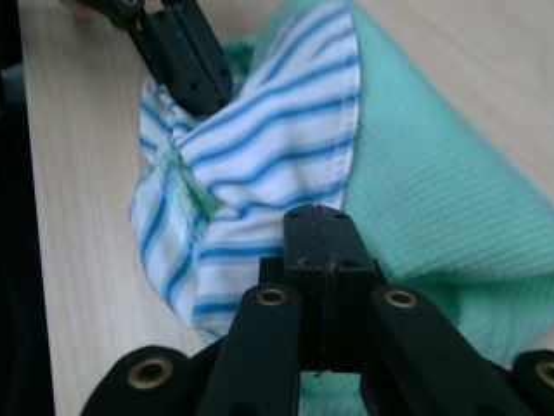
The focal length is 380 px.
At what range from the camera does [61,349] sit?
139mm

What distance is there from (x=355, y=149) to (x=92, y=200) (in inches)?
4.82

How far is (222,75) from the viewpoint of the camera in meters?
0.16

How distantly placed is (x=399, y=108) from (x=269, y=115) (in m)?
0.04

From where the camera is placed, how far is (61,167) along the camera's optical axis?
187 millimetres

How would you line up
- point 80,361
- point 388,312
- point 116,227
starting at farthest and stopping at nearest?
point 116,227, point 80,361, point 388,312

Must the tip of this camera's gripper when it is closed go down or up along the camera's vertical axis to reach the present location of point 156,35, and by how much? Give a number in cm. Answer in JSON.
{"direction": "up", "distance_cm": 7.1}

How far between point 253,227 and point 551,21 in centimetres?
19.5

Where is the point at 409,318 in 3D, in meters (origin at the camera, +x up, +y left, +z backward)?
(-0.018, -0.022, -0.063)

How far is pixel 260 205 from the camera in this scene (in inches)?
4.15

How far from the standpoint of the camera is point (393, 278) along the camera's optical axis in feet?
0.31

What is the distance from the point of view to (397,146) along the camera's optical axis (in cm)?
12.3

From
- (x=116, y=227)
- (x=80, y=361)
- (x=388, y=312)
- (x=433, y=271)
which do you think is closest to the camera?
(x=388, y=312)

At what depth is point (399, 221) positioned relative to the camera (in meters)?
0.10

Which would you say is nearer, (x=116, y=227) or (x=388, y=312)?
(x=388, y=312)

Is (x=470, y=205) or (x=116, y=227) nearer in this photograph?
(x=470, y=205)

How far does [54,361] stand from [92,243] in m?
0.05

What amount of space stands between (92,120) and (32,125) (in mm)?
37

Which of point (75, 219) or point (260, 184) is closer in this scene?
point (260, 184)

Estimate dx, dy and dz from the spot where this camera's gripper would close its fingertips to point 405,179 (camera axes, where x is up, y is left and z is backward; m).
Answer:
(0.016, -0.032, -0.007)

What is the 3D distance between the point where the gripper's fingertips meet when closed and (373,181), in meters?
0.03

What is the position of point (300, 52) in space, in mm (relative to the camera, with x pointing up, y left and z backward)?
(59, -9, -142)

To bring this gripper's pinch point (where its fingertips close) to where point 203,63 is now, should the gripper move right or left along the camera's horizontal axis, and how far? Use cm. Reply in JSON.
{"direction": "left", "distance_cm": 3.8}

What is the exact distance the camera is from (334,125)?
129 millimetres

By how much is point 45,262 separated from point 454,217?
160 mm

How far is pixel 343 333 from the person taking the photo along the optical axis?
0.07 m

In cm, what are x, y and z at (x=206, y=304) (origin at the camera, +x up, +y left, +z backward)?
(-2.4, 1.7, -9.4)
